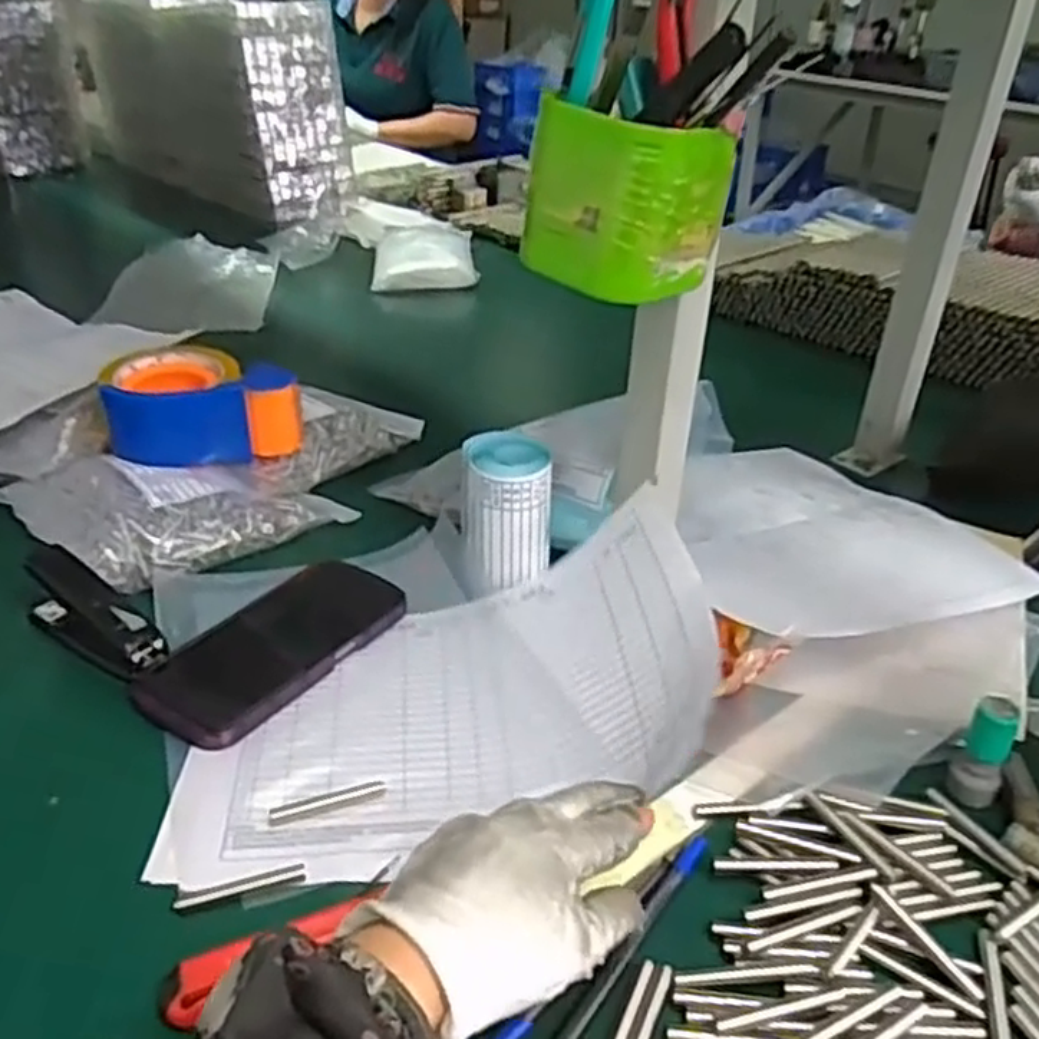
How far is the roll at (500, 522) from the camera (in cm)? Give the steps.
Edge pixels: (507, 431), (505, 590)
Physical span parallel to the image plane ≈ 10.4 cm
Span in pixels = √((507 − 505)² + (590 − 431)²) = 159 px
Focal length ≈ 960 px
Distance from the camera = focal length × physical span / span in pixels = 960 × 10.4 / 159 = 62.8 cm
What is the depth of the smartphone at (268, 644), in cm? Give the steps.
Edge pixels: (162, 728), (373, 573)
Physical span parallel to the image plane ≈ 16.3 cm
Span in pixels = √((373 − 162)² + (728 − 573)²) = 262 px
Distance from the camera = focal length × physical span / span in pixels = 960 × 16.3 / 262 = 59.7 cm
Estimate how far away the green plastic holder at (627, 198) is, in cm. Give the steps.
Edge pixels: (528, 181), (722, 223)
Physical span parallel to the image plane ≈ 9.6 cm
Span in pixels = √((722 − 528)² + (223 − 181)²) = 198 px
Distance from the camera = focal length × physical span / span in pixels = 960 × 9.6 / 198 = 46.5 cm
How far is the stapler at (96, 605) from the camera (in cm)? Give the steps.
Edge pixels: (28, 557), (160, 662)
Physical span parallel to the image plane ≈ 10.3 cm
Span in pixels = √((160 − 28)² + (662 − 557)²) = 169 px
Distance from the camera = focal length × physical span / span in pixels = 960 × 10.3 / 169 = 58.5 cm
